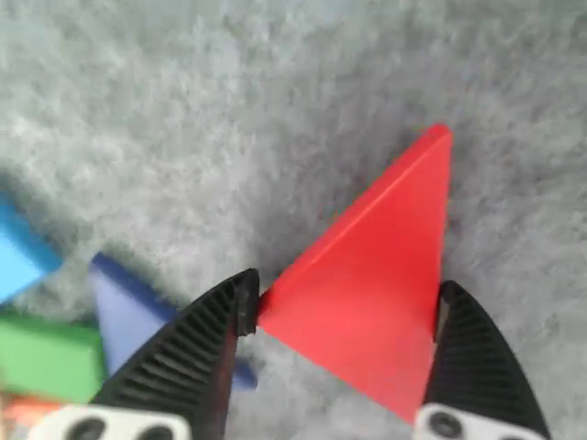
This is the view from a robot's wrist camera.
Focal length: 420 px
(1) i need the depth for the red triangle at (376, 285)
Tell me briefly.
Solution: The z-distance from the camera to the red triangle at (376, 285) is 108 mm.
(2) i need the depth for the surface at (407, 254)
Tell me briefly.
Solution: The z-distance from the camera to the surface at (407, 254) is 103 mm.
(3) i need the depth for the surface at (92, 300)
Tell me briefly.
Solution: The z-distance from the camera to the surface at (92, 300) is 132 mm.
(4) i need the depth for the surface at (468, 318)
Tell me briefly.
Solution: The z-distance from the camera to the surface at (468, 318) is 102 mm.
